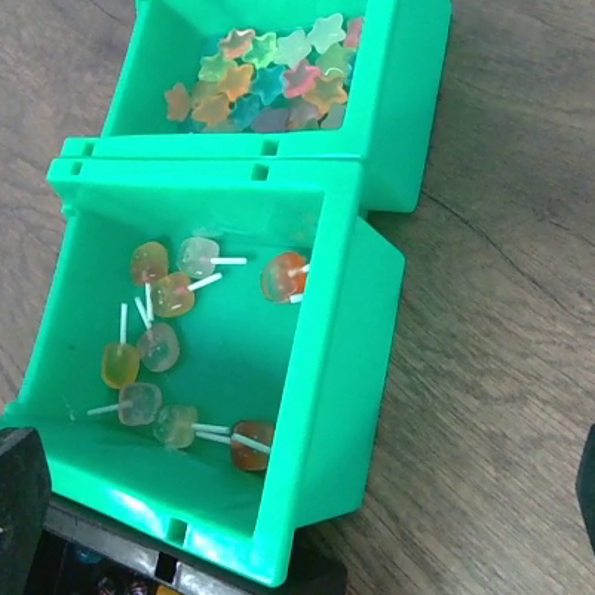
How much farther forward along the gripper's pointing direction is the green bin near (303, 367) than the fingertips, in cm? 6 cm
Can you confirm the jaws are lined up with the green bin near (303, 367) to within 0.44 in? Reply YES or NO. NO
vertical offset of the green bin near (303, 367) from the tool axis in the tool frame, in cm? 3 cm down
